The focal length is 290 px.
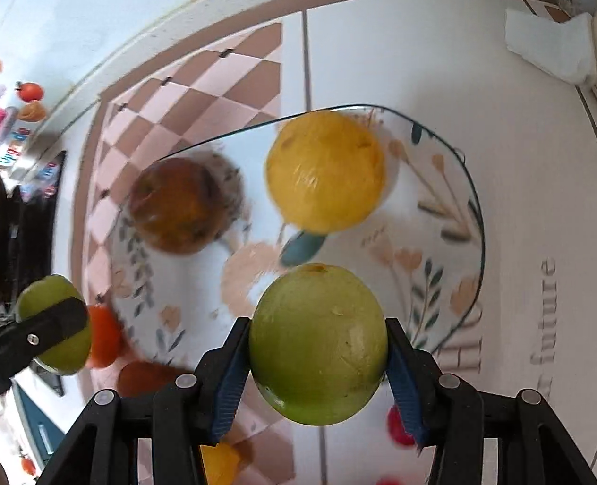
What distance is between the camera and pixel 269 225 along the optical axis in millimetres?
191

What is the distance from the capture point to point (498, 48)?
15.1 centimetres

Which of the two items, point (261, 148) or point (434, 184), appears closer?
point (434, 184)

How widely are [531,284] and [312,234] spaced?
142 millimetres

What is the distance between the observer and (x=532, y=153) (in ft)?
0.459

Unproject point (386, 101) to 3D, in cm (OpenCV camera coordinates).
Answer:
(6.0, -9.9, 18.0)

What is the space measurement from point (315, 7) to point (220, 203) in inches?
8.48

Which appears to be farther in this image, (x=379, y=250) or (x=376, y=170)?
(x=379, y=250)

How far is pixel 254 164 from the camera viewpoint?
0.637 feet

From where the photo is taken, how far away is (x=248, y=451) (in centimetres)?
18.5

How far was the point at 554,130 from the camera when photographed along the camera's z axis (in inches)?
5.24

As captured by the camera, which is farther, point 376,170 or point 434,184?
point 434,184

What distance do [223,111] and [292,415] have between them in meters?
0.233

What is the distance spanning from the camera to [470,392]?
63mm

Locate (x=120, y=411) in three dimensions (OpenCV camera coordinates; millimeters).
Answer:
(-53, 48, 63)

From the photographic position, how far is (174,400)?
0.067 meters

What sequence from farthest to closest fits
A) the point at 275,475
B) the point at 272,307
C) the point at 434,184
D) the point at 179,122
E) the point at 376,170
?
the point at 179,122 > the point at 275,475 > the point at 434,184 > the point at 376,170 > the point at 272,307

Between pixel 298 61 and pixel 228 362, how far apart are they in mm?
228

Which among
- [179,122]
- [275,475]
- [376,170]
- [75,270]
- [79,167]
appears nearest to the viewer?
[376,170]

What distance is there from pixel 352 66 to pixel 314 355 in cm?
20.5

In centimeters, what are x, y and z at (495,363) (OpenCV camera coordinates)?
(11.8, 7.3, 13.6)

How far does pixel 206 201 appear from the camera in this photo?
0.172m

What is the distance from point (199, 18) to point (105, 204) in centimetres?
23.9
